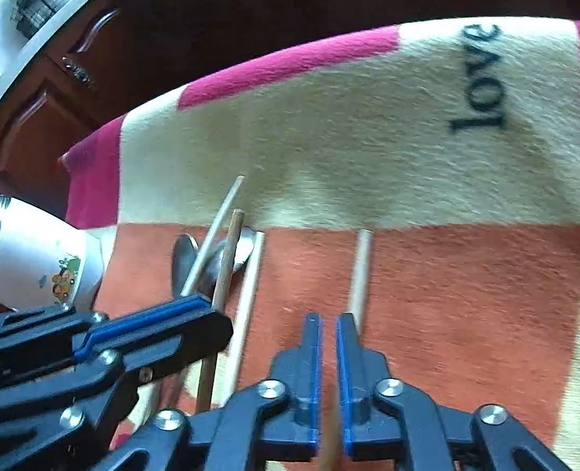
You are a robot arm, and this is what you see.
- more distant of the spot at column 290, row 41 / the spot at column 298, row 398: The spot at column 290, row 41
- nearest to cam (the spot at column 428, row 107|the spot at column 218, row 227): The spot at column 428, row 107
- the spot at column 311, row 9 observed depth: 0.74 m
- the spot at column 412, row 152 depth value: 0.13 m
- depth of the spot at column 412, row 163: 0.13 m
